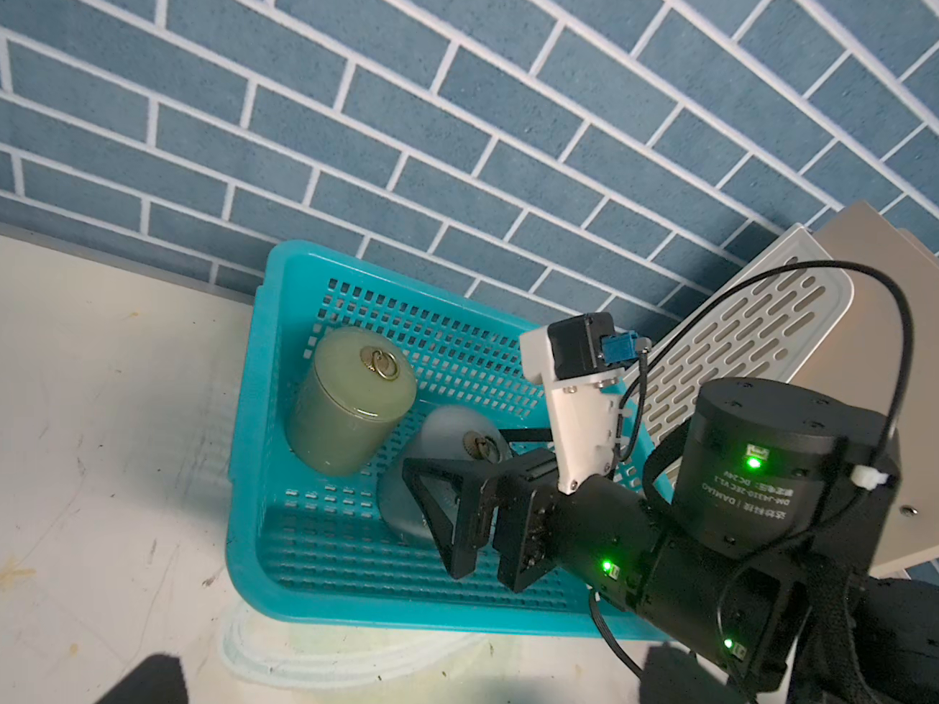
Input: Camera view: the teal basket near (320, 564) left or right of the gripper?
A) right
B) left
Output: B
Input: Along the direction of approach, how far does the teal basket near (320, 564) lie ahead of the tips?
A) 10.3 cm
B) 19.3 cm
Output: B
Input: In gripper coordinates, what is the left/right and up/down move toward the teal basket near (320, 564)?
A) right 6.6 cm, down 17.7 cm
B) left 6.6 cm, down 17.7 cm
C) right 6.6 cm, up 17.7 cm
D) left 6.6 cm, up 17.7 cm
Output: B
